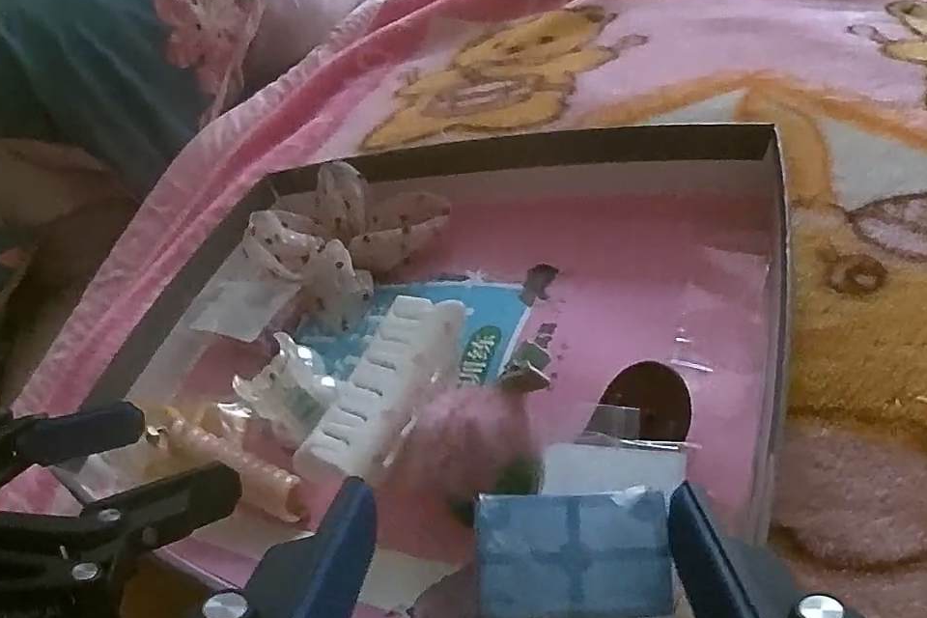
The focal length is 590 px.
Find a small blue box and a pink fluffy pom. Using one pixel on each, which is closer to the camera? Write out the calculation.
Small blue box: pixel (562, 561), depth: about 11.6 cm
Pink fluffy pom: pixel (470, 435), depth: about 16.8 cm
Compare the depths: 11.6 < 16.8
Answer: small blue box
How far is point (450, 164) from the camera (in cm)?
29.2
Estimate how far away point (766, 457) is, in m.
0.14
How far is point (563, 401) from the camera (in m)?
0.20
